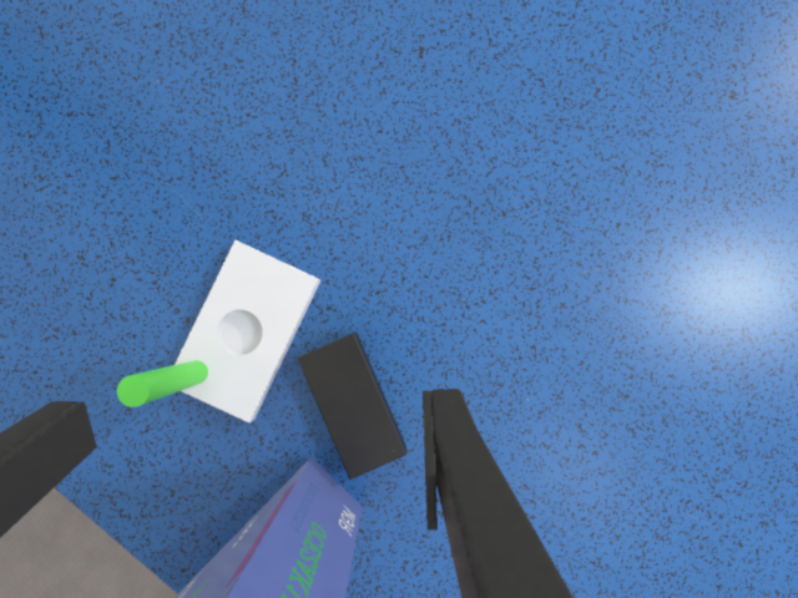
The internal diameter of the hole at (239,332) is 2.8 cm.
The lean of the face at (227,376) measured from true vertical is 90 deg.
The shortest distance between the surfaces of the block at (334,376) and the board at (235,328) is 1.0 cm.
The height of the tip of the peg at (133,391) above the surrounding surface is 6.9 cm.
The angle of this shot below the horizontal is 88 deg.
